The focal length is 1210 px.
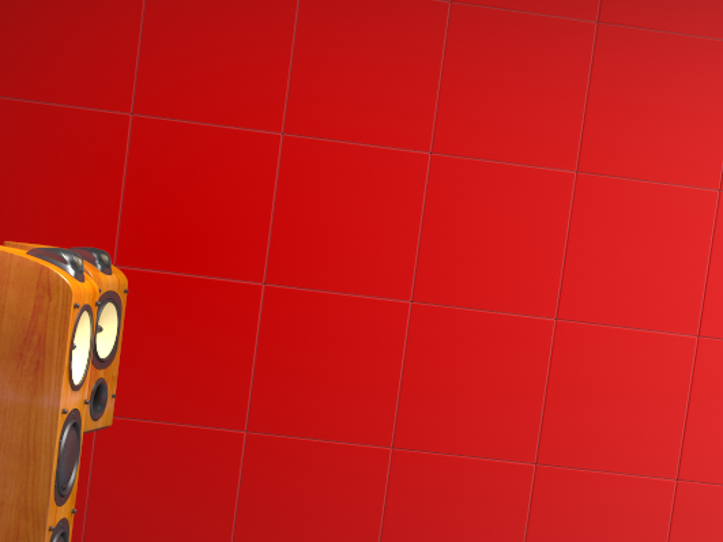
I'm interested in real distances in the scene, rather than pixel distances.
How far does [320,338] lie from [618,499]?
1176 millimetres

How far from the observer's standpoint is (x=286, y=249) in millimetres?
4023

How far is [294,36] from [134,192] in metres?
0.74

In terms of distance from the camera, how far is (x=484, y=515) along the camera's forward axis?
4.15 meters

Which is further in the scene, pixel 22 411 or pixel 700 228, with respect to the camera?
pixel 700 228

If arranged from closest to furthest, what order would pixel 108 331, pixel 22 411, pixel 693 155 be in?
pixel 22 411 → pixel 108 331 → pixel 693 155

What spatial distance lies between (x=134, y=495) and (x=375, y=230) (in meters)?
1.20

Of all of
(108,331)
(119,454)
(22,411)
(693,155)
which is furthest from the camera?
(693,155)

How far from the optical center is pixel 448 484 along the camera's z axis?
4.13m

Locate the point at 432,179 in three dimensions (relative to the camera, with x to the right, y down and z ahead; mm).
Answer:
(233, -305, 4099)

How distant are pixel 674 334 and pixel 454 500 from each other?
943 millimetres

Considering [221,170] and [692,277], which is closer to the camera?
[221,170]

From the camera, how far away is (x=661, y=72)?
422 centimetres

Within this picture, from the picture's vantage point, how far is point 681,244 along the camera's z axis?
4239 millimetres

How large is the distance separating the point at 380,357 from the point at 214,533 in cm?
81

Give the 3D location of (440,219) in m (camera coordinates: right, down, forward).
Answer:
(0.26, -0.17, 4.11)

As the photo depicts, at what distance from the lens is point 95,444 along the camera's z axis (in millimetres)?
3931

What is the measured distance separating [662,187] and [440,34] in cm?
91

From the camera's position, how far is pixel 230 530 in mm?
4007

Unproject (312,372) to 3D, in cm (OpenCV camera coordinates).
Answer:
(-16, 34, 404)

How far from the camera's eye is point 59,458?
2123 mm

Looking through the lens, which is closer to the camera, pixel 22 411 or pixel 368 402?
pixel 22 411

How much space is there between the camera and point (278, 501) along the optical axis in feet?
13.2
